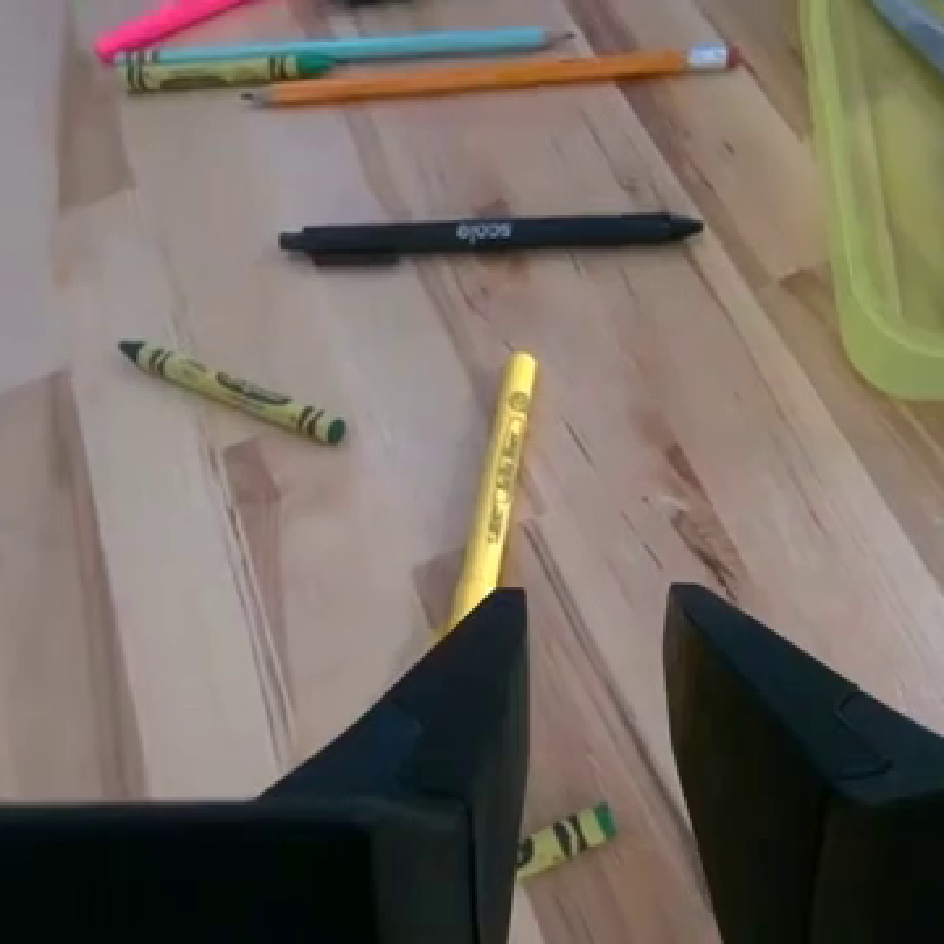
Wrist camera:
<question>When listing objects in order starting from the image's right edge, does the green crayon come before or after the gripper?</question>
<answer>after</answer>
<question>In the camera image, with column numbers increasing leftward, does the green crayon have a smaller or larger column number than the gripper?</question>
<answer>larger</answer>
